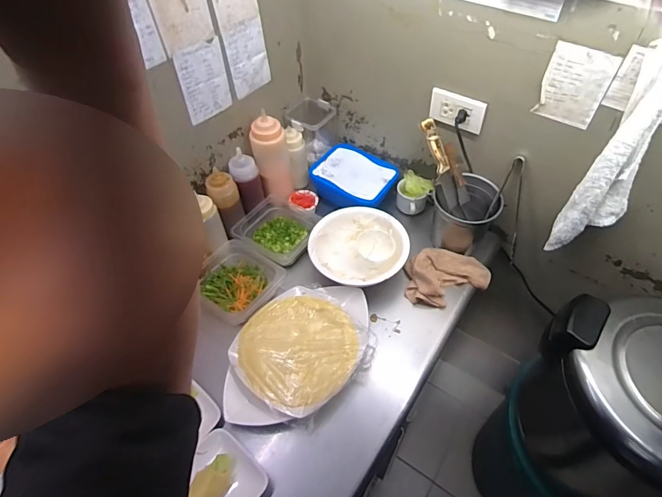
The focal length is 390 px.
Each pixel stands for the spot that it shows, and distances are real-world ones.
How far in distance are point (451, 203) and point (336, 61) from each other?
1.424 feet

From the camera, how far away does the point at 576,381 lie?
69.5 cm

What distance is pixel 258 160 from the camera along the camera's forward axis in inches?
38.38

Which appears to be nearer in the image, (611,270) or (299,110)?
(611,270)

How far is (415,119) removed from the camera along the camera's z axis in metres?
0.906

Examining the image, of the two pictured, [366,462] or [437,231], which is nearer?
[366,462]

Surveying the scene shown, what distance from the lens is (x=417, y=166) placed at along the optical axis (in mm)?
993

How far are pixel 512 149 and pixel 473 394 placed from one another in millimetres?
950

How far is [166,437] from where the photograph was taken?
27.3 centimetres

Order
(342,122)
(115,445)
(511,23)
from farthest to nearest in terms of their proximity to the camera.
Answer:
(342,122) → (511,23) → (115,445)

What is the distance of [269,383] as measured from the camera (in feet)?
2.380

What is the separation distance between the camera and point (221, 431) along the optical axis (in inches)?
27.35

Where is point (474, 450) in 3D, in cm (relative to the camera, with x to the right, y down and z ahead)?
(50.4, 70.7, 134.0)

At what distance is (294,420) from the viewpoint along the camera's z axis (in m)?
0.692

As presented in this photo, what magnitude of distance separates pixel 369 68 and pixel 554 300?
0.734 m

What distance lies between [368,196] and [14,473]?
832mm

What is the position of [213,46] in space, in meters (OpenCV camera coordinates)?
(-0.216, -0.378, 0.764)

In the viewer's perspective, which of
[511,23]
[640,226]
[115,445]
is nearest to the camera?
[115,445]

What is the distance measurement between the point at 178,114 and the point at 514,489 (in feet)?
4.698

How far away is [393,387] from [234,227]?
501mm

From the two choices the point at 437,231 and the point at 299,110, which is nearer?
the point at 437,231

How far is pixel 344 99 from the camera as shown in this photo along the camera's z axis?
0.991 m

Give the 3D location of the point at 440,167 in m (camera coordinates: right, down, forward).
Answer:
(0.250, -0.184, 0.877)
